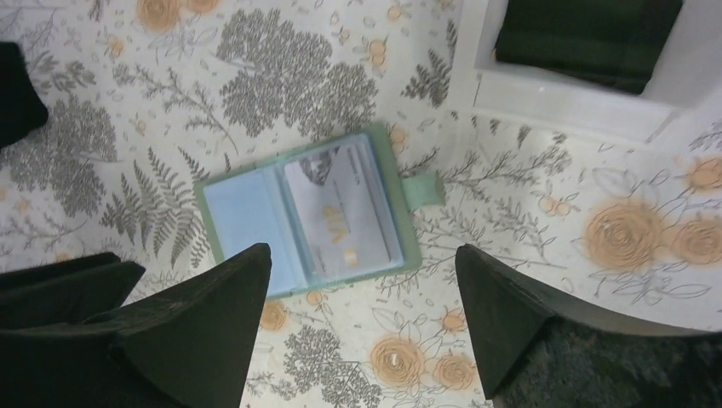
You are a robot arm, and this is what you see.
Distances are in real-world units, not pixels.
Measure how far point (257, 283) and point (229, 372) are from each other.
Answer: 3.3cm
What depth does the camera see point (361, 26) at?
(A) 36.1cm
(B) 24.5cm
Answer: B
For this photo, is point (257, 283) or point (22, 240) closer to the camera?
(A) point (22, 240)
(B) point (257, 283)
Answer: B
